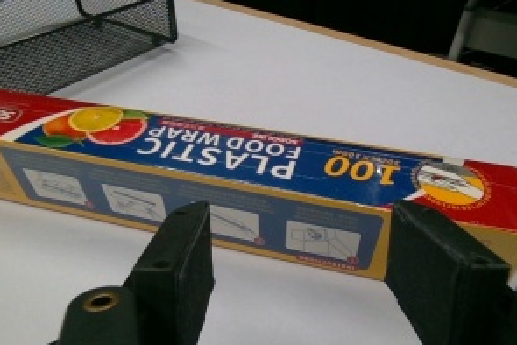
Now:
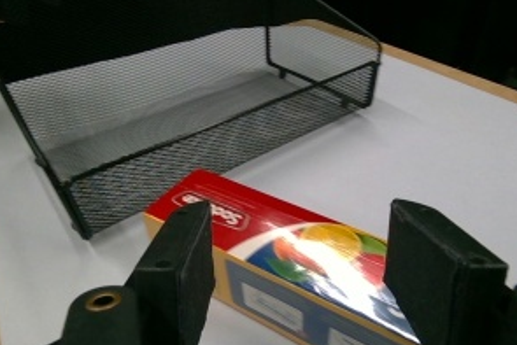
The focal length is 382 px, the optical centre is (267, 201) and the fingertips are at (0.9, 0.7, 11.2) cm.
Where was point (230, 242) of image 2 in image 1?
out of view
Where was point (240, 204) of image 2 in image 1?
[15, 104]
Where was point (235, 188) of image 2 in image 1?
[13, 95]
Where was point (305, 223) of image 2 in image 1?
[78, 108]
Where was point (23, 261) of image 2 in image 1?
out of view
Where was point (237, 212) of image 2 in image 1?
[11, 110]
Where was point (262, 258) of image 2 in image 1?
[30, 137]
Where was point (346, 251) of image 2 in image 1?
[108, 120]
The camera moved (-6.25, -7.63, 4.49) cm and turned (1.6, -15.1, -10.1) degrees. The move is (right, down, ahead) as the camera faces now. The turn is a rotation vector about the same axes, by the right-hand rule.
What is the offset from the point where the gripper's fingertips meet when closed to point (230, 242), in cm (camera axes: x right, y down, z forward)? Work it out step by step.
In image 1: out of view, so can't triangulate
Depth ≈ 20.3 cm
Right of the camera = (x - centre x) × depth / focal length = (230 - 267) × 20.3 / 382 = -2.0 cm
Down from the camera = (y - centre y) × depth / focal length = (242 - 201) × 20.3 / 382 = 2.2 cm
Offset = (right, down, depth) - fingertips = (-2.0, 2.2, 20.3) - (0.9, 0.7, 11.2) = (-2.9, 1.5, 9.1) cm
Would the fingertips close on that exact spot? no
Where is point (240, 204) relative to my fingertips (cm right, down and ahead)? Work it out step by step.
In image 1: (15, 104)
Lens distortion: small
Without the rotation = (15, 104) rotated by (-1.6, 15.1, 10.1) degrees = (158, 97)
Shift in y = 97 - 204 = -107 px
Pixels from centre = 97 - 201 = -104 px
Depth = (focal length × move down - pixels from centre × move ahead) / shift = (382 × (-7.63) - (-104) × 4.49) / (-107) = (-2914.66 - (-466.96)) / (-107) = -2447.7 / (-107) = 22.9 cm
Right of the camera = (x - centre x) × depth / focal length = (240 - 267) × 22.9 / 382 = -1.6 cm
Down from the camera = (y - centre y) × depth / focal length = (204 - 201) × 22.9 / 382 = 0.2 cm
Offset = (right, down, depth) - fingertips = (-1.6, 0.2, 22.9) - (0.9, 0.7, 11.2) = (-2.5, -0.5, 11.7) cm
Would the fingertips close on that exact spot? no
